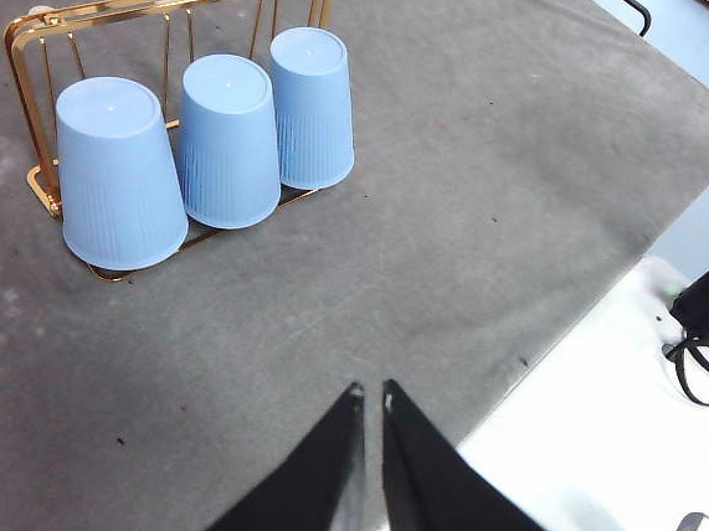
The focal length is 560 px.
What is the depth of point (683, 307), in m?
0.558
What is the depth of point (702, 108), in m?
0.829
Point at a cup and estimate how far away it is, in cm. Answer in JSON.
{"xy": [126, 222], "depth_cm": 36.2}
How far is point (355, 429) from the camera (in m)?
0.100
